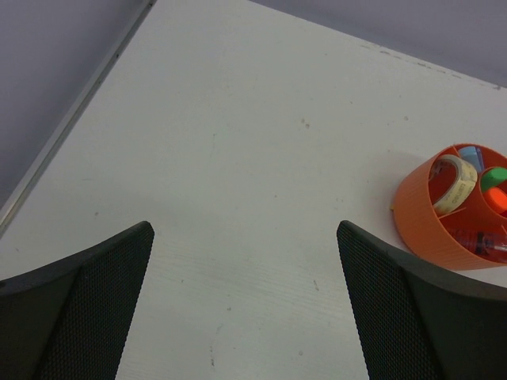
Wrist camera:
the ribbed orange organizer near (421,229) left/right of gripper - right
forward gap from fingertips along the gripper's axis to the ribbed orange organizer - 128 mm
